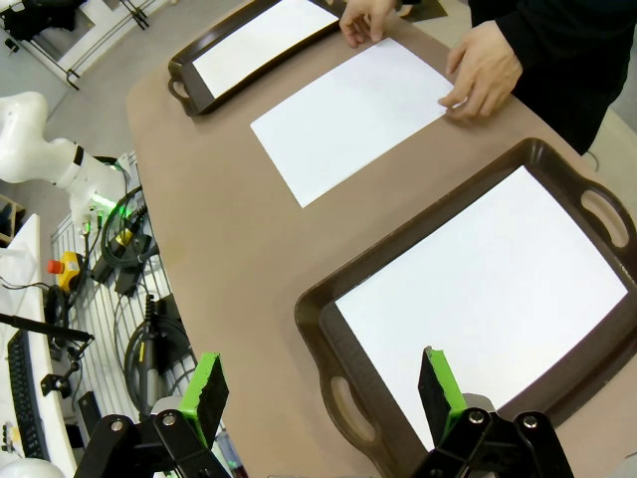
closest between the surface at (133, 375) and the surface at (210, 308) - The surface at (210, 308)
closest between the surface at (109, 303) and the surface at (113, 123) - The surface at (109, 303)
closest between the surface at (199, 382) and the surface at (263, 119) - The surface at (199, 382)
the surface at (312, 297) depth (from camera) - 42.3 centimetres
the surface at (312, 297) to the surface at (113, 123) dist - 292.2 centimetres
